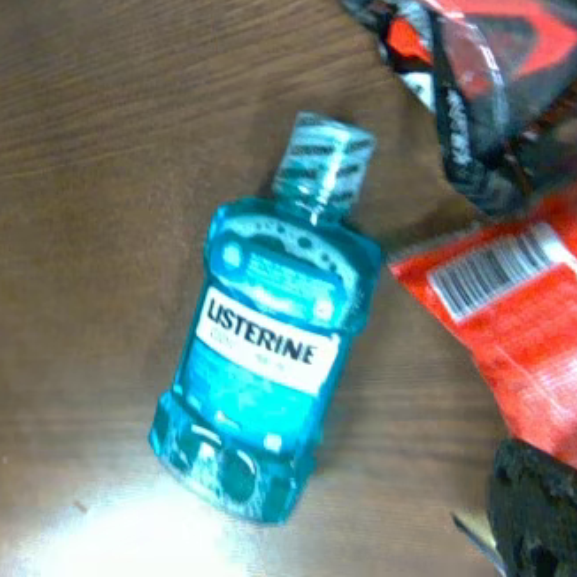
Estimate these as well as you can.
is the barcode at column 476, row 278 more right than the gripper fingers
Yes.

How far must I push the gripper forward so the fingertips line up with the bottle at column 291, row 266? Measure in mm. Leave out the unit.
128

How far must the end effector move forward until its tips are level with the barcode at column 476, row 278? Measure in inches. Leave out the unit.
4.2

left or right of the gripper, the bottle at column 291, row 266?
right

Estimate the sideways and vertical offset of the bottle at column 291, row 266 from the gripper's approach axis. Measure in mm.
32 right / 24 down

